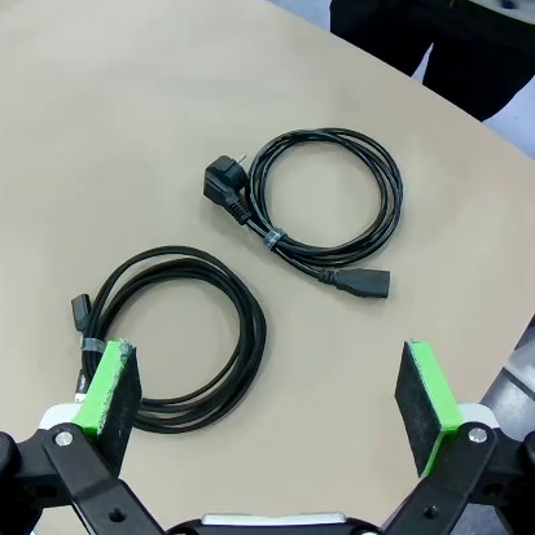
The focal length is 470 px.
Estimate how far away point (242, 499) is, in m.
0.323
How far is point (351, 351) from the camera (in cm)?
37.4
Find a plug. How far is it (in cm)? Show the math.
Pixel: (227, 179)
Edges: (203, 192), (242, 189)
Size in the image = √((242 - 203)² + (192 - 189)²) = 39 px
True size ≈ 3.6 cm
Depth = focal length × true size / size in the image = 470 × 3.6 / 39 = 43.4 cm
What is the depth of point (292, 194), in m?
0.447
